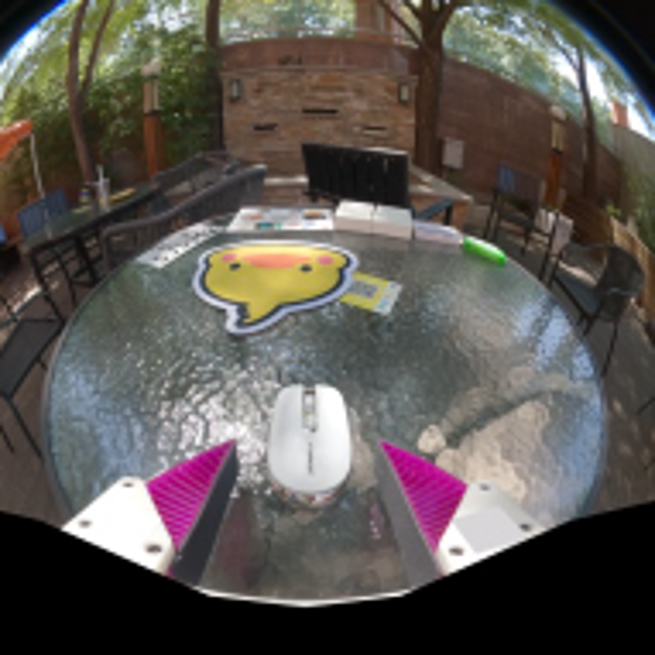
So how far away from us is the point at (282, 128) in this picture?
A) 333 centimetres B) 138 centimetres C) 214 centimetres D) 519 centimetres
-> A
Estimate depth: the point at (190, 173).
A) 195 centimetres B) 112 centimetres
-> A
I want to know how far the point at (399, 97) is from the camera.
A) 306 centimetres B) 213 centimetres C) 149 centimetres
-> A
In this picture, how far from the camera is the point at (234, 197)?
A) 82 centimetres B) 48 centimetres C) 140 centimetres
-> A
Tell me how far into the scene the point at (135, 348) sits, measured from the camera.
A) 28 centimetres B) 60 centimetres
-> A
